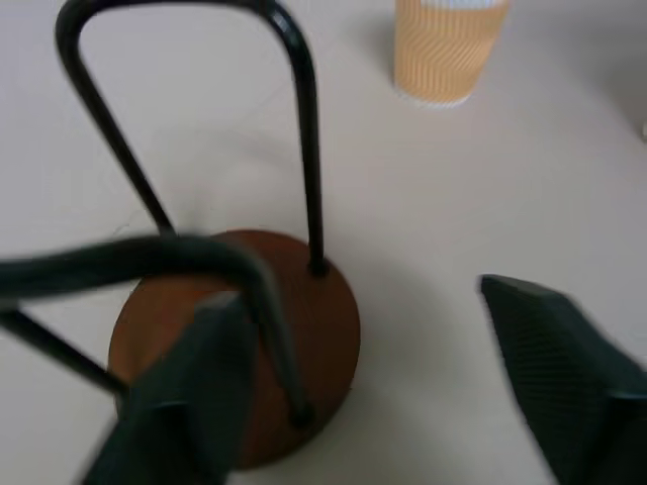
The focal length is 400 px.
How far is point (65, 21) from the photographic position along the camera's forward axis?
0.093m

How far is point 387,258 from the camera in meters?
0.191

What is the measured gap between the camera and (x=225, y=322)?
0.081m

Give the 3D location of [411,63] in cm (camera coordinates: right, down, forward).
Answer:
(5.4, -11.1, 24.2)

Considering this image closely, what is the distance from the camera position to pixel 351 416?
0.151 metres

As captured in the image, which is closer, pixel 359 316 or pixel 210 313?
pixel 210 313

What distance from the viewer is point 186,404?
6.2cm

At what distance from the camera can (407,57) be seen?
0.786 ft

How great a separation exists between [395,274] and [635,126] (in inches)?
7.68

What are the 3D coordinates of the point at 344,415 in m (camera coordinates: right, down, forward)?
(0.008, 0.066, 0.152)

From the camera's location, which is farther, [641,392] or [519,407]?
[519,407]

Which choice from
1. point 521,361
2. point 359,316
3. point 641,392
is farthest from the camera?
point 359,316

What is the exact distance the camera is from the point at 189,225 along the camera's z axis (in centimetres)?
20.3

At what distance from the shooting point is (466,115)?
0.260 meters

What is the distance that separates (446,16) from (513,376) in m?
0.191

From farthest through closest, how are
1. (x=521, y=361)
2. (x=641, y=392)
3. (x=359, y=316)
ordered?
(x=359, y=316)
(x=521, y=361)
(x=641, y=392)

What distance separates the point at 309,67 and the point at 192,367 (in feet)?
0.239

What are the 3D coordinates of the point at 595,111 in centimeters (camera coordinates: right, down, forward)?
(17.8, -8.7, 25.7)

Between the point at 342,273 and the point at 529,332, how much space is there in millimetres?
113

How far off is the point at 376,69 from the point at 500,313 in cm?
24.0

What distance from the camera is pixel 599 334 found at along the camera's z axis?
0.222 ft

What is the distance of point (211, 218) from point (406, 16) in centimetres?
15.5

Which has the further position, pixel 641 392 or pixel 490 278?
pixel 490 278
